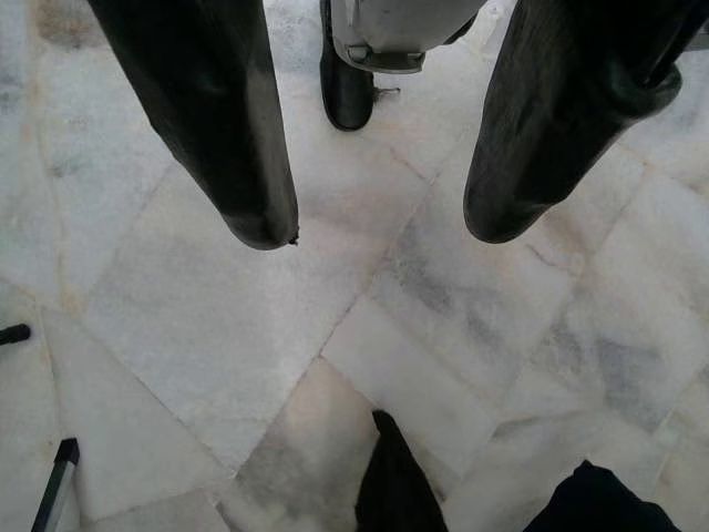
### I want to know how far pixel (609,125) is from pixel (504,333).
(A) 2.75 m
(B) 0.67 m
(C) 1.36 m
B

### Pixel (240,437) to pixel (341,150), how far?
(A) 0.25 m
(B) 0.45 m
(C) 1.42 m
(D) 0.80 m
B

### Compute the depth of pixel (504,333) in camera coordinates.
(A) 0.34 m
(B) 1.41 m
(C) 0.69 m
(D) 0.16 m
C

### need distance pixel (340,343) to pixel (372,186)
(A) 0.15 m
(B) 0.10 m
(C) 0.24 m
C

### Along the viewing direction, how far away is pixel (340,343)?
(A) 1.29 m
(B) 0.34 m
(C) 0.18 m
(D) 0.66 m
D

